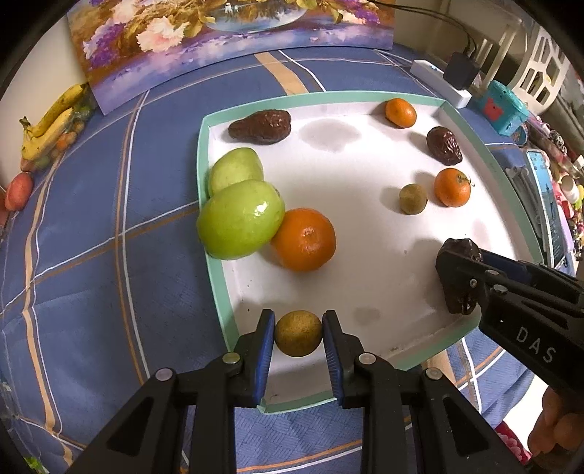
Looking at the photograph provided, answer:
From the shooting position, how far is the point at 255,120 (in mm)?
162

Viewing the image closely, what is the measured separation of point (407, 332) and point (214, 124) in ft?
0.762

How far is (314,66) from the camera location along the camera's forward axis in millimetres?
234

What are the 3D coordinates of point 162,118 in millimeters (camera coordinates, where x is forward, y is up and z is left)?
(201, 170, 163)

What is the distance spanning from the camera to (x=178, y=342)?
0.133 m

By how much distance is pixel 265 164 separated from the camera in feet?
0.573

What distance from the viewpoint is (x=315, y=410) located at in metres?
0.120

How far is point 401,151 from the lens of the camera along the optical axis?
0.185 metres

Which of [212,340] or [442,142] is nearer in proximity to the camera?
[212,340]

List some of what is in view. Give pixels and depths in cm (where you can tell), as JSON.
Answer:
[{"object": "peach", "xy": [18, 186]}, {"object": "small tan round fruit", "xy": [298, 338], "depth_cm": 10.7}]

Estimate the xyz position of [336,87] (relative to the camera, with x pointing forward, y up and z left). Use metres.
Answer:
(0.213, 0.207, -0.051)

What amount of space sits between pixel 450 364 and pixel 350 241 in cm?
12.7

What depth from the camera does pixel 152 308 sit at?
14.0 centimetres

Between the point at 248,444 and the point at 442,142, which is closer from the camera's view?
the point at 248,444

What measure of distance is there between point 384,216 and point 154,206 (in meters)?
0.193

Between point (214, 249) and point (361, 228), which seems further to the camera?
point (361, 228)

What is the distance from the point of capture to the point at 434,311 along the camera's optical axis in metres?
0.139

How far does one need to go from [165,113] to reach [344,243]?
26.7 cm
